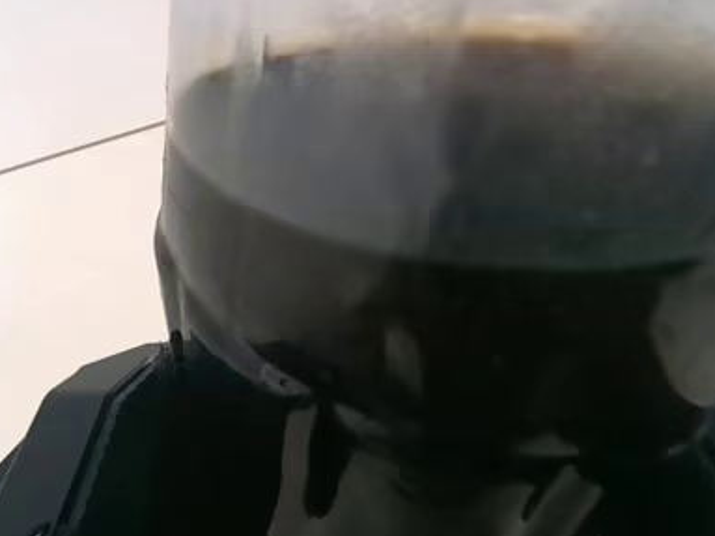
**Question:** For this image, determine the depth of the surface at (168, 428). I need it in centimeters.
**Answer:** 7.8

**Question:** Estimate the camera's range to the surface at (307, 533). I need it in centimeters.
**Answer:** 7.2

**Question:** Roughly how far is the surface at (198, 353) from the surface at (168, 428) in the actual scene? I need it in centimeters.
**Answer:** 1.1

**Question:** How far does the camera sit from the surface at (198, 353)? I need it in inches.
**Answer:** 2.9

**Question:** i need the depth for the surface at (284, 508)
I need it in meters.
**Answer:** 0.072

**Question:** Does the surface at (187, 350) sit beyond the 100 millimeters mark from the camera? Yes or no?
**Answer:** no

